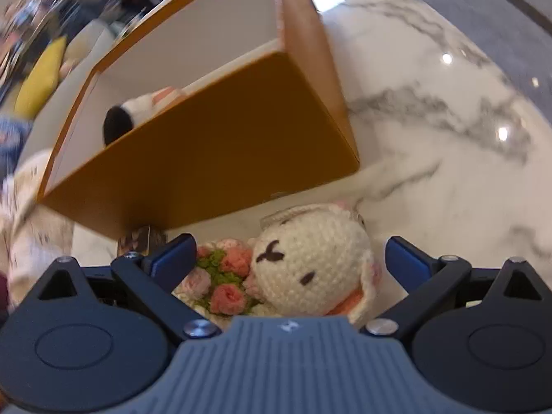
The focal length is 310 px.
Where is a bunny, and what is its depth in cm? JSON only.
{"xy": [314, 267], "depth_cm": 14.2}
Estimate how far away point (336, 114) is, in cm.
19.6
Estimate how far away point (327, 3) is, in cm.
35.7
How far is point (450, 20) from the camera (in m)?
0.796
